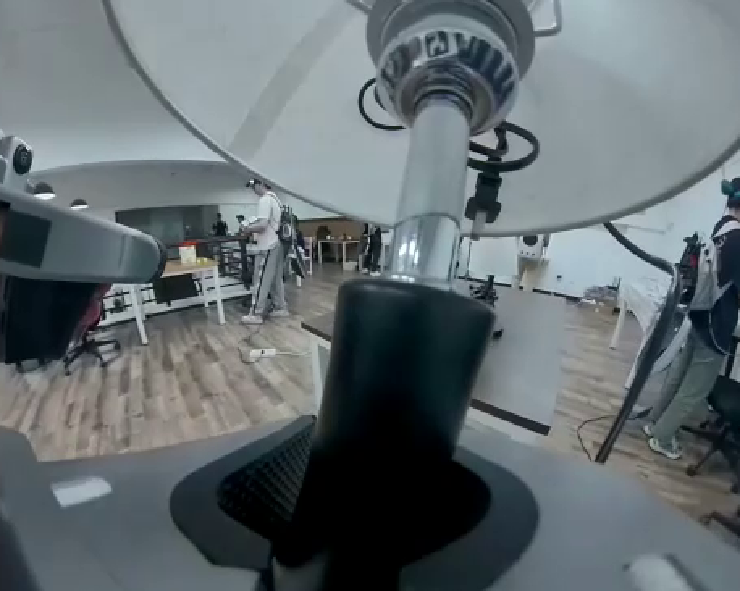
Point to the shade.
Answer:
(251, 71)

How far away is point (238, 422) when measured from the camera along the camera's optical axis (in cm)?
120.6

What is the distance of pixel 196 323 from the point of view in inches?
97.54

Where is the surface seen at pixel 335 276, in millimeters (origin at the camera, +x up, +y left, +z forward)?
(388, 720, 5009)

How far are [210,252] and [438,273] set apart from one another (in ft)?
17.540

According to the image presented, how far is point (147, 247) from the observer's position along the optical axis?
0.089 metres

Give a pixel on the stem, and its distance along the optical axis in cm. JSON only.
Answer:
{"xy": [393, 378], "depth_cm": 5.6}

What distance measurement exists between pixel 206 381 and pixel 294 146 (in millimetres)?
1945

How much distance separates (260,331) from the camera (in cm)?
240.7

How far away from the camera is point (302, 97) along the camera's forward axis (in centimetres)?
12.6

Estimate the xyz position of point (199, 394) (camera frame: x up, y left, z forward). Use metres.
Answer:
(-0.674, 1.160, 1.382)

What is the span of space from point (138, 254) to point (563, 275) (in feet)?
15.857

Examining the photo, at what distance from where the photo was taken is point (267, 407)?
1.356 meters

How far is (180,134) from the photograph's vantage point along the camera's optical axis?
2.368 m

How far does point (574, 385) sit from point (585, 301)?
2671mm

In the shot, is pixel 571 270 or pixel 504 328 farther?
pixel 571 270

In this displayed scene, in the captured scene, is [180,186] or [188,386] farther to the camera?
[180,186]

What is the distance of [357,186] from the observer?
147mm

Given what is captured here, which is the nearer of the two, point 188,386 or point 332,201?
point 332,201
